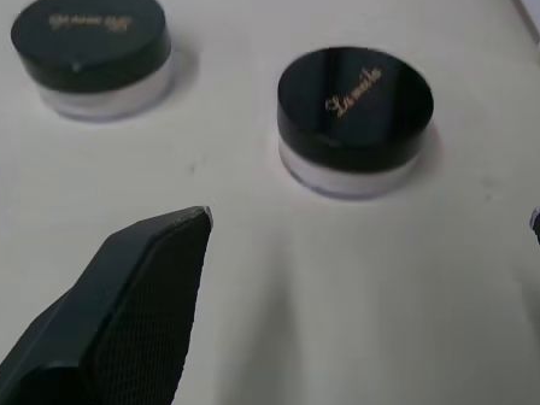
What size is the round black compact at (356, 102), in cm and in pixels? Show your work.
Physical span ≈ 5.6 cm
Edge pixels: (356, 48), (356, 197)
Span in the image = 197 - 48 = 149 px
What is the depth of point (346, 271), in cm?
15.0
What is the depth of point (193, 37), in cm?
22.3
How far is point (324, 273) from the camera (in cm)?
14.9
